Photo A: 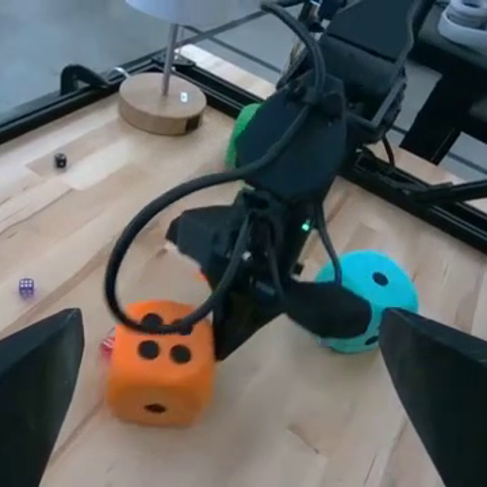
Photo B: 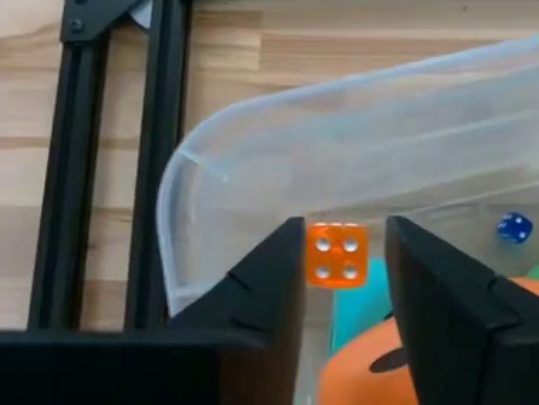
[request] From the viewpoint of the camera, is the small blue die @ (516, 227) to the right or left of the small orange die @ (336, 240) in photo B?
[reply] Right.
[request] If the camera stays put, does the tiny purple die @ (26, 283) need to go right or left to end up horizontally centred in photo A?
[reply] Right.
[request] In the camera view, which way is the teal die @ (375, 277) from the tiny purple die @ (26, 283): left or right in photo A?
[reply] Right.
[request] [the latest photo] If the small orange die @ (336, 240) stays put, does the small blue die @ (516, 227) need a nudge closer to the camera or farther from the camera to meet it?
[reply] Closer.
